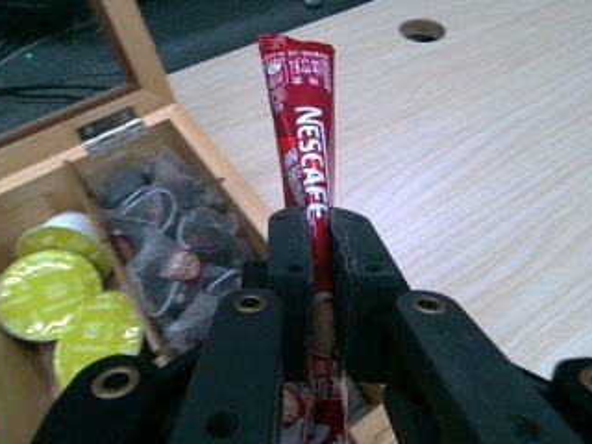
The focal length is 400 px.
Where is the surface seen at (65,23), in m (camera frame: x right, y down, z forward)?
(-1.044, -0.901, 1.768)

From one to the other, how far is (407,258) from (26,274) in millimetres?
235

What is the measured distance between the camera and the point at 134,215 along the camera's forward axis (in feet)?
0.729

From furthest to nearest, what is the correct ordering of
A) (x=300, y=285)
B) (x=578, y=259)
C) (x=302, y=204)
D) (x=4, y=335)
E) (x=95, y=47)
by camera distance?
(x=95, y=47) > (x=578, y=259) > (x=4, y=335) > (x=302, y=204) > (x=300, y=285)

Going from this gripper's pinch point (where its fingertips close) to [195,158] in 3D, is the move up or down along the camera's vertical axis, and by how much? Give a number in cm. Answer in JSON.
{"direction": "up", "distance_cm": 4.6}

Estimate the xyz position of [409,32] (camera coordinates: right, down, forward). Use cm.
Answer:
(12.5, -20.9, 44.6)

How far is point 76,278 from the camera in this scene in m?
0.228

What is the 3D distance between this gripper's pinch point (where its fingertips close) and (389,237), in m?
0.184

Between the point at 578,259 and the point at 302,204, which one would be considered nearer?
the point at 302,204

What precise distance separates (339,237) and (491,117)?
328 mm

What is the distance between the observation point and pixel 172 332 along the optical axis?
0.182 meters

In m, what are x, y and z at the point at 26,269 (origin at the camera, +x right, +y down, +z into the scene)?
(-0.152, 0.027, 0.220)

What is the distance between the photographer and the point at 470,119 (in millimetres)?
359

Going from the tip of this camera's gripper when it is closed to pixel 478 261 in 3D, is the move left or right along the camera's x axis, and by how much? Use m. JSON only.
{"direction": "right", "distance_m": 0.117}

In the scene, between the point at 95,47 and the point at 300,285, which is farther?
the point at 95,47

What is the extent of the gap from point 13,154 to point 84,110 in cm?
4.8

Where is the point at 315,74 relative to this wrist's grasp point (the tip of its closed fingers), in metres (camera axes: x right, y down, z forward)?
(0.000, -0.051, 0.006)

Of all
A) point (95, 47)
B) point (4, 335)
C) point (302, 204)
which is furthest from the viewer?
point (95, 47)

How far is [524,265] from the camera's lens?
10.70 inches

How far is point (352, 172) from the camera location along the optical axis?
1.067 feet

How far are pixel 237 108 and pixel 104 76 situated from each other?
4.712 feet

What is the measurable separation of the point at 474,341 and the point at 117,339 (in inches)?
7.14

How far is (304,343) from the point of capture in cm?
8.0

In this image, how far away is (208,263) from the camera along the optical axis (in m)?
0.215

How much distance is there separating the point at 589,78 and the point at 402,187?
0.237 m

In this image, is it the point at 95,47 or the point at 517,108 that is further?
the point at 95,47

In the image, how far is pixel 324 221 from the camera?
0.343 ft
